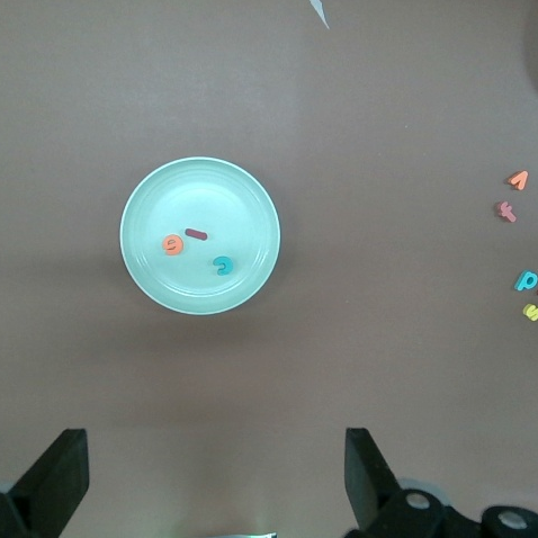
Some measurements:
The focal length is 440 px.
Q1. After a 0.28 m push forward along its pointing axis, is the end effector still shy of the round pale mint-green plate seen at (x=205, y=195)? True or false?
A1. true

Q2. Am I to the right of the round pale mint-green plate seen at (x=205, y=195), meaning I should slide left? True or false?
A2. true

Q3. In camera terms, does the TCP go up or down to point at the round pale mint-green plate seen at (x=205, y=195)?
A3. up

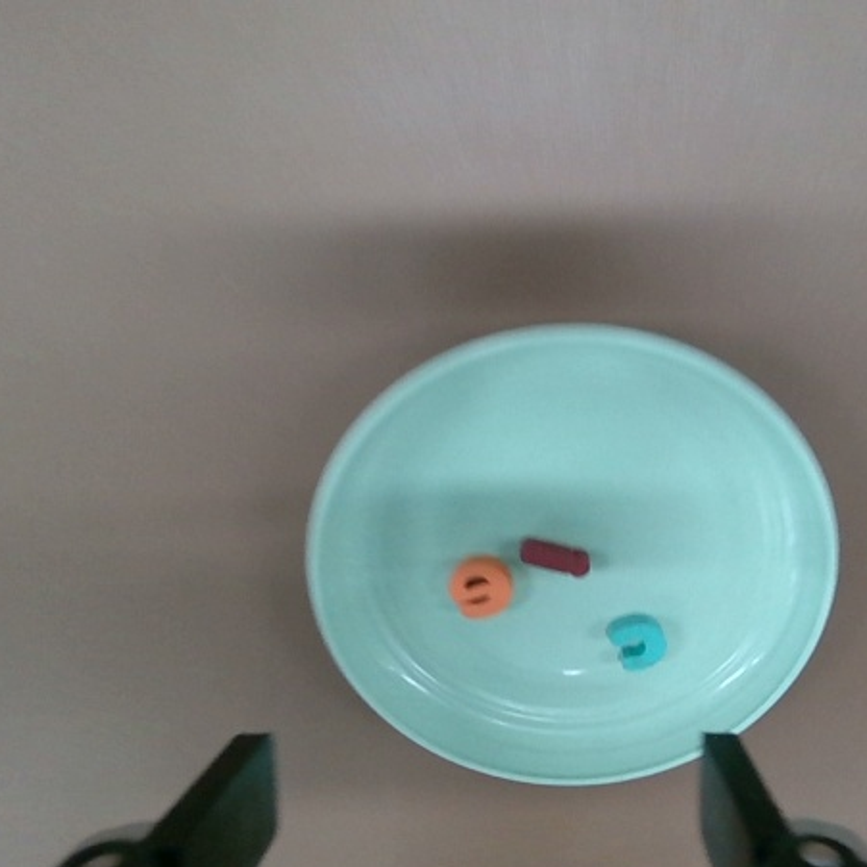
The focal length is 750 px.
Q4. After a 0.069 m push forward along its pointing axis, is the end effector still shy of the round pale mint-green plate seen at (x=614, y=443)? True or false?
A4. true

Q5. Am I to the right of the round pale mint-green plate seen at (x=614, y=443), meaning I should slide left? True or false?
A5. false

Q6. In camera terms, does the TCP go up or down to point at the round pale mint-green plate seen at (x=614, y=443)?
A6. up

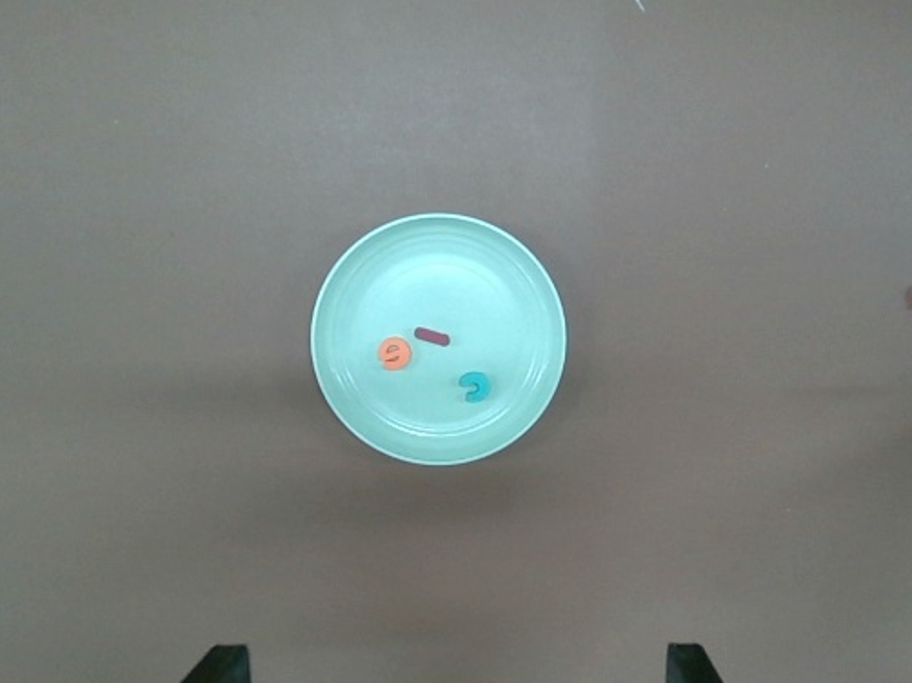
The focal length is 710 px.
Q7. After a 0.21 m push forward along its pointing axis, is the end effector still shy of the round pale mint-green plate seen at (x=456, y=277)? True or false?
A7. true

Q8. Am I to the right of the round pale mint-green plate seen at (x=456, y=277), meaning I should slide left? True or false?
A8. true

Q9. In camera terms, does the TCP go up or down to point at the round pale mint-green plate seen at (x=456, y=277)?
A9. up

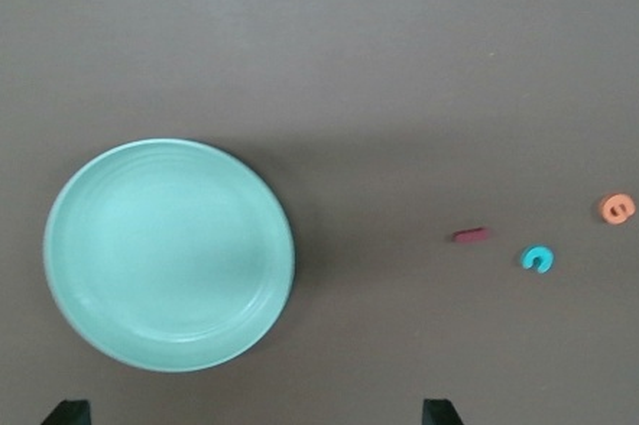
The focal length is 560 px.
Q10. After a 0.8 m push forward along its pointing axis, is the end effector still shy of the round pale mint-green plate seen at (x=168, y=240)? True or false?
A10. false

Q11. Am I to the right of the round pale mint-green plate seen at (x=168, y=240), meaning I should slide left? True or false?
A11. true

